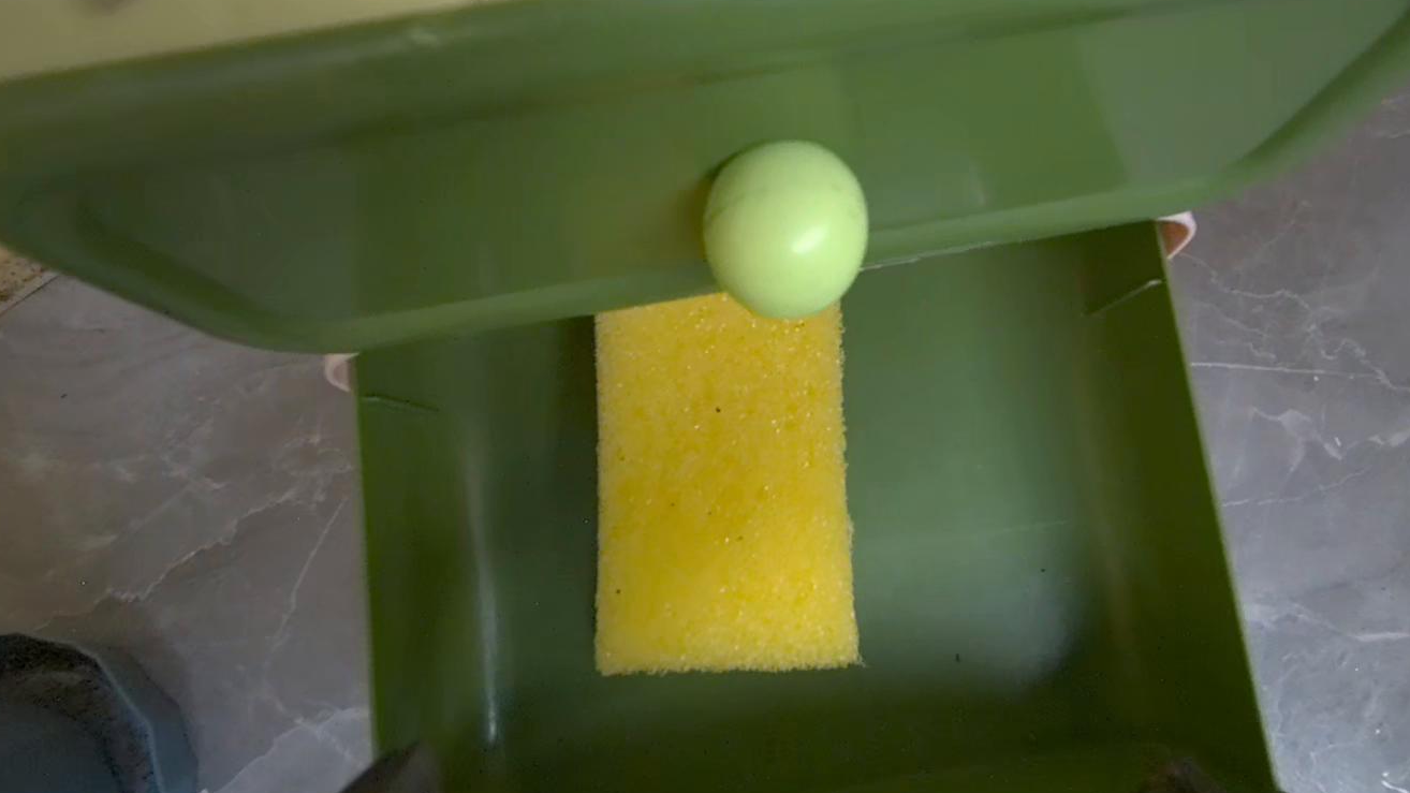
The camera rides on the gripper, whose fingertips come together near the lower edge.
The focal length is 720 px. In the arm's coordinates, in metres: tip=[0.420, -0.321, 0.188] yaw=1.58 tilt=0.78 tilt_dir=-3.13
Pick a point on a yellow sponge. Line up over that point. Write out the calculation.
Yellow sponge: at (723, 478)
Going straight down, the gripper lands at: (771, 687)
Error right in the image ≈ -0.013 m
Error up in the image ≈ 0.054 m
Image right, in the arm's axes = (cos(yaw), sin(yaw)) = (cos(1.58), sin(1.58)) = (-0.009, 1.000)
Image up, in the arm's axes = (-sin(yaw), cos(yaw)) = (-1.000, -0.009)
Move = error right × image right + error up × image up = -0.013 × (-0.009, 1.000) + 0.054 × (-1.000, -0.009) = (-0.054, -0.013) m
New position = tip + move = (0.420, -0.321) + (-0.054, -0.013) = (0.366, -0.334) m
Length of the move = √((-0.054)² + (-0.013)²) = 0.056 m
Lined up before the move (within 0.02 m)? 0.056 ≥ 0.02, so no
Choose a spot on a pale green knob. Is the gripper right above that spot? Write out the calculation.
Pale green knob: at (788, 214)
Going straight down, the gripper lands at: (771, 687)
Error right in the image ≈ 0.003 m
Error up in the image ≈ 0.067 m
Image right, in the arm's axes = (cos(yaw), sin(yaw)) = (cos(1.58), sin(1.58)) = (-0.009, 1.000)
Image up, in the arm's axes = (-sin(yaw), cos(yaw)) = (-1.000, -0.009)
Move = error right × image right + error up × image up = 0.003 × (-0.009, 1.000) + 0.067 × (-1.000, -0.009) = (-0.067, 0.002) m
New position = tip + move = (0.420, -0.321) + (-0.067, 0.002) = (0.353, -0.319) m
Length of the move = √((-0.067)² + 0.002²) = 0.067 m
Lined up (within 0.02 m)? 0.067 ≥ 0.02, so no
